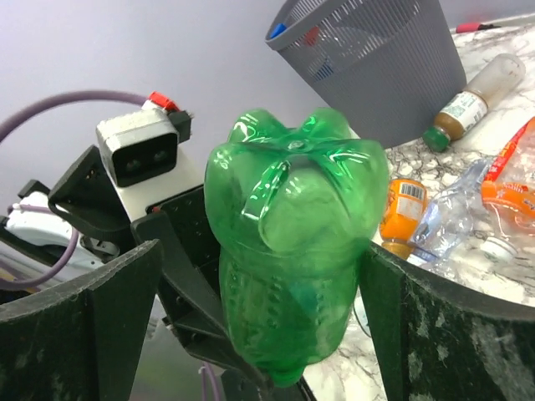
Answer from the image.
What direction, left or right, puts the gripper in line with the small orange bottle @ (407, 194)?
right
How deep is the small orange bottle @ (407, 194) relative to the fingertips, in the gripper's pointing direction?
22.7 cm
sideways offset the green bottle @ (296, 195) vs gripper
right 1.4 cm
